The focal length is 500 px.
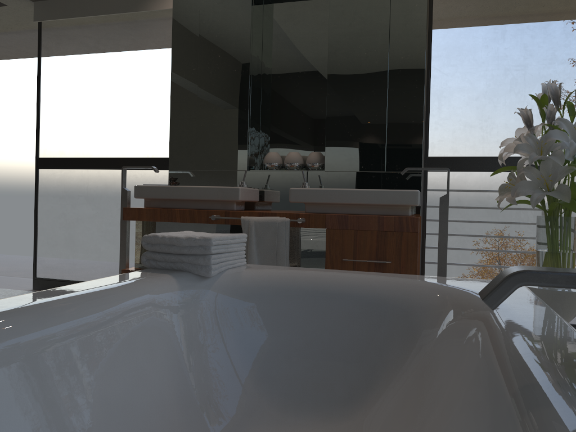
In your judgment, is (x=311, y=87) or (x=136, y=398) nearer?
(x=136, y=398)

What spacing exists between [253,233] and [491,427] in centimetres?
214

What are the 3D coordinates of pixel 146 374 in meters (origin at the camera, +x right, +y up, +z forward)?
(-0.40, -0.46, 1.40)

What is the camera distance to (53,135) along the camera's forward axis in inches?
263

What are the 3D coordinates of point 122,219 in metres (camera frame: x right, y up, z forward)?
(-1.06, -0.05, 3.22)

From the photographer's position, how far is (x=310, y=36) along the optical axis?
3.56 meters

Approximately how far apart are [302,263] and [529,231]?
3.33 metres

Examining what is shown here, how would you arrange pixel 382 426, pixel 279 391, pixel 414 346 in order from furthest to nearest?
pixel 279 391 > pixel 414 346 > pixel 382 426

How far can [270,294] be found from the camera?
5.99ft

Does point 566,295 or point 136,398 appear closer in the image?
point 136,398

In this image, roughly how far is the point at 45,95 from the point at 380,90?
17.4 ft

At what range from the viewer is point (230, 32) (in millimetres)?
3480

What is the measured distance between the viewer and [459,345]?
4.50ft

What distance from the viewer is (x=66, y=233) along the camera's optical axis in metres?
6.48

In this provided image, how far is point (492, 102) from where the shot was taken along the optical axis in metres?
5.34

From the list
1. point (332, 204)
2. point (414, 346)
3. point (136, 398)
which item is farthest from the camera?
point (332, 204)

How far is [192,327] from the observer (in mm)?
1661

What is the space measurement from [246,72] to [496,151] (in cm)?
316

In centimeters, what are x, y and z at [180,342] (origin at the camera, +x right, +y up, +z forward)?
(-34, -42, 160)

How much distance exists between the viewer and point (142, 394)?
4.43 ft

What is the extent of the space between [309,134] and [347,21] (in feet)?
2.59

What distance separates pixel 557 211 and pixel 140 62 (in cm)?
562

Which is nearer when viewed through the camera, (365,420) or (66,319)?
(66,319)
